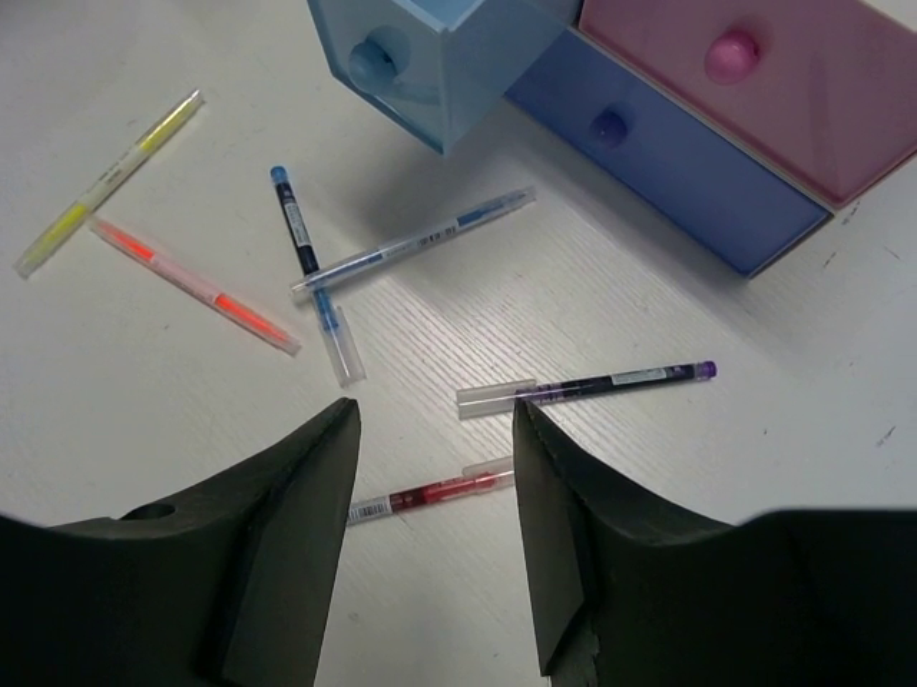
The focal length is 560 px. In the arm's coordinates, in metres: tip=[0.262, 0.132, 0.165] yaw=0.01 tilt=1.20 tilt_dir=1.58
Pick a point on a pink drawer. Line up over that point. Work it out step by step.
Pink drawer: at (810, 79)
Where the gripper would land: (446, 473)
Gap right in the picture ≈ 0.139 m
Gap up in the picture ≈ 0.136 m
Picture right, in the arm's axes = (cos(yaw), sin(yaw)) = (cos(0.01), sin(0.01)) = (1.000, 0.010)
Picture up, in the arm's axes = (-sin(yaw), cos(yaw)) = (-0.010, 1.000)
Move = gap right * picture right + gap up * picture up = 0.139 * (1.000, 0.010) + 0.136 * (-0.010, 1.000) = (0.138, 0.137) m
Target = tip + move = (0.262, 0.132) + (0.138, 0.137) = (0.400, 0.269) m
Distance to move = sqrt(0.138^2 + 0.137^2) = 0.194 m
Lined up before the move (within 0.02 m)? 0.194 >= 0.02, so no
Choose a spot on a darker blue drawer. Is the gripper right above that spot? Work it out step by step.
Darker blue drawer: at (698, 179)
Where the gripper would land: (446, 473)
Gap right in the picture ≈ 0.130 m
Gap up in the picture ≈ 0.147 m
Picture right, in the arm's axes = (cos(yaw), sin(yaw)) = (cos(0.01), sin(0.01)) = (1.000, 0.010)
Picture up, in the arm's axes = (-sin(yaw), cos(yaw)) = (-0.010, 1.000)
Move = gap right * picture right + gap up * picture up = 0.130 * (1.000, 0.010) + 0.147 * (-0.010, 1.000) = (0.129, 0.148) m
Target = tip + move = (0.262, 0.132) + (0.129, 0.148) = (0.391, 0.280) m
Distance to move = sqrt(0.129^2 + 0.148^2) = 0.196 m
Lined up (within 0.02 m)? 0.196 >= 0.02, so no
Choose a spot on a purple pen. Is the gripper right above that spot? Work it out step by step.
Purple pen: at (495, 400)
Where the gripper would land: (446, 473)
Gap right in the picture ≈ 0.025 m
Gap up in the picture ≈ 0.039 m
Picture right, in the arm's axes = (cos(yaw), sin(yaw)) = (cos(0.01), sin(0.01)) = (1.000, 0.010)
Picture up, in the arm's axes = (-sin(yaw), cos(yaw)) = (-0.010, 1.000)
Move = gap right * picture right + gap up * picture up = 0.025 * (1.000, 0.010) + 0.039 * (-0.010, 1.000) = (0.025, 0.039) m
Target = tip + move = (0.262, 0.132) + (0.025, 0.039) = (0.287, 0.171) m
Distance to move = sqrt(0.025^2 + 0.039^2) = 0.046 m
Lined up (within 0.02 m)? 0.046 >= 0.02, so no
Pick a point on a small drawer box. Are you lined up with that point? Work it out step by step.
Small drawer box: at (431, 63)
Where the gripper would land: (446, 473)
Gap right in the picture ≈ -0.005 m
Gap up in the picture ≈ 0.131 m
Picture right, in the arm's axes = (cos(yaw), sin(yaw)) = (cos(0.01), sin(0.01)) = (1.000, 0.010)
Picture up, in the arm's axes = (-sin(yaw), cos(yaw)) = (-0.010, 1.000)
Move = gap right * picture right + gap up * picture up = -0.005 * (1.000, 0.010) + 0.131 * (-0.010, 1.000) = (-0.006, 0.131) m
Target = tip + move = (0.262, 0.132) + (-0.006, 0.131) = (0.256, 0.263) m
Distance to move = sqrt((-0.006)^2 + 0.131^2) = 0.131 m
Lined up (within 0.02 m)? 0.131 >= 0.02, so no
